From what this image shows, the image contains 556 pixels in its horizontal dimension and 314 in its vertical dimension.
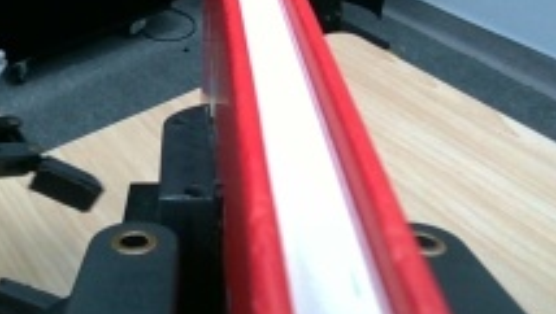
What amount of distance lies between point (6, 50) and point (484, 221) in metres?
1.278

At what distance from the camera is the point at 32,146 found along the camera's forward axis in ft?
1.018

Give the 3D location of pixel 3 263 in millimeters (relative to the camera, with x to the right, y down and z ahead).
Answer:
(-188, 74, 369)

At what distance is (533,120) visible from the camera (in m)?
1.469

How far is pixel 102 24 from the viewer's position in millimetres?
1521

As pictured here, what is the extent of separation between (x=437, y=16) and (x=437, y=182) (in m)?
1.432

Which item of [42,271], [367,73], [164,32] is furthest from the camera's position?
[164,32]

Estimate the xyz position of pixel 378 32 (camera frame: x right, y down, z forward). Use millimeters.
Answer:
(302, -386, 1779)

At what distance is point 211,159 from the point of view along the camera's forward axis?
3.70 inches

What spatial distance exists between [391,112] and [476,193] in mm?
106

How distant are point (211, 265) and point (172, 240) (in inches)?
0.56

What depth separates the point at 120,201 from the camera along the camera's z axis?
1.370 ft

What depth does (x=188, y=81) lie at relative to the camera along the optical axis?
1.572 m

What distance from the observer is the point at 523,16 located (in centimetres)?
157.4

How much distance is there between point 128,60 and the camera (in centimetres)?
164.0

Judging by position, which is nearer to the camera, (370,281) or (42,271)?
(370,281)

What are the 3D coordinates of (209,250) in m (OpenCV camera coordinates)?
(-0.010, 0.014, 0.084)

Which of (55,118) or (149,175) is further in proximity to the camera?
(55,118)

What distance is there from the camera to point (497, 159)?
18.50 inches

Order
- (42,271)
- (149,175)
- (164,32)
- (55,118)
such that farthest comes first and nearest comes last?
(164,32), (55,118), (149,175), (42,271)

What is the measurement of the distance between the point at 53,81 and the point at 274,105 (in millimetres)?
1633

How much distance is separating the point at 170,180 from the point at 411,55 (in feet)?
5.477

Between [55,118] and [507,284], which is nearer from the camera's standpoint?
[507,284]
